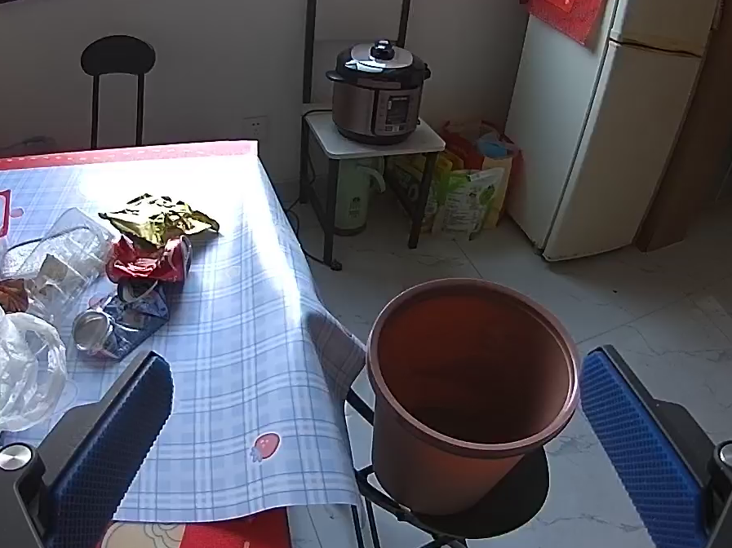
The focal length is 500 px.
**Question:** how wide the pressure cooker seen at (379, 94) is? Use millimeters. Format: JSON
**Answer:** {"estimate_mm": 278}

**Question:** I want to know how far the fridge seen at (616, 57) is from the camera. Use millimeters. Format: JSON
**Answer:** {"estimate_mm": 1346}

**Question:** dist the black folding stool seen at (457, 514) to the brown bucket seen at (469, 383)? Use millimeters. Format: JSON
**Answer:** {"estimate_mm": 208}

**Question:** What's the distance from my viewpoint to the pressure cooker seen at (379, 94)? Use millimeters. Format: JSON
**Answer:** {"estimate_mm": 1429}

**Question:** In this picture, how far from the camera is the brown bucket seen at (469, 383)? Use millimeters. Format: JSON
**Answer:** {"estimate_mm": 712}

